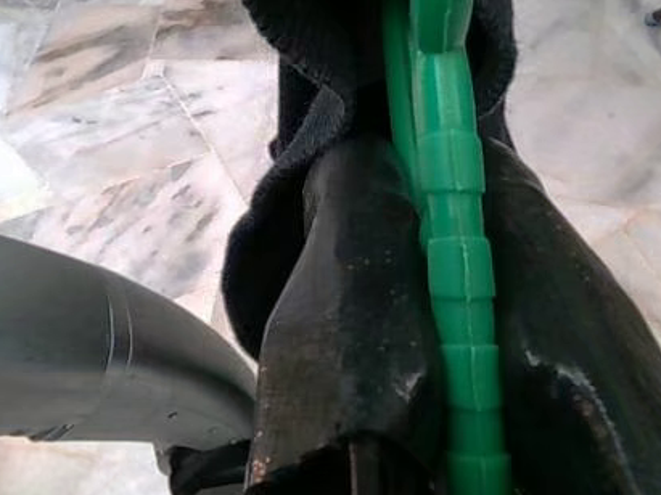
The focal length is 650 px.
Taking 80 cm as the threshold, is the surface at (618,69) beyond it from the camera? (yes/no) yes
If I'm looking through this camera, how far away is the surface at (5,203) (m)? 1.268 m
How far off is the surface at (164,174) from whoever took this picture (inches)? 47.7 in
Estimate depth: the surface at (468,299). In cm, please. 5.9 cm
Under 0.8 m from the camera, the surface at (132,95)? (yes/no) no
